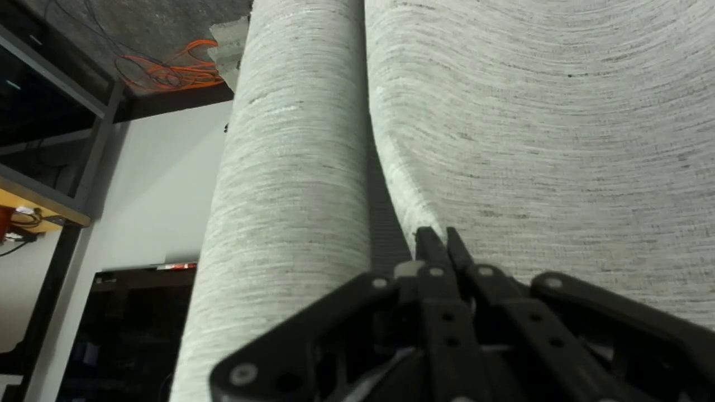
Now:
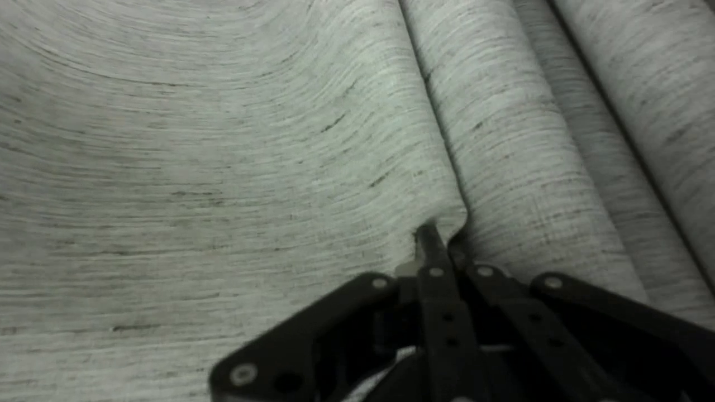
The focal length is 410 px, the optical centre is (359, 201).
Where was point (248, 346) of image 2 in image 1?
on the gripper
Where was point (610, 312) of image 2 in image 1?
on the gripper
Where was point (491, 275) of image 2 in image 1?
on the gripper
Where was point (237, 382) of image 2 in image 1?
on the gripper
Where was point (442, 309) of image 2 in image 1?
on the gripper
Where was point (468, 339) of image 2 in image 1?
on the gripper
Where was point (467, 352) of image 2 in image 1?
on the gripper
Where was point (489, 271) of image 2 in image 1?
on the gripper
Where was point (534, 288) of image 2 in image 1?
on the gripper
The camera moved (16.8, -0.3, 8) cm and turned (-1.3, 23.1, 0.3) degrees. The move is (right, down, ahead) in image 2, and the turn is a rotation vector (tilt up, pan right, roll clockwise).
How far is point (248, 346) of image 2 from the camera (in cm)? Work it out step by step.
Match in image 1: it moves with the camera, so can't triangulate
Depth by eye ≈ 9.5 cm
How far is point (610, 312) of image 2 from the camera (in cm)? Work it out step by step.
Match in image 1: it moves with the camera, so can't triangulate
Depth by eye ≈ 10.6 cm
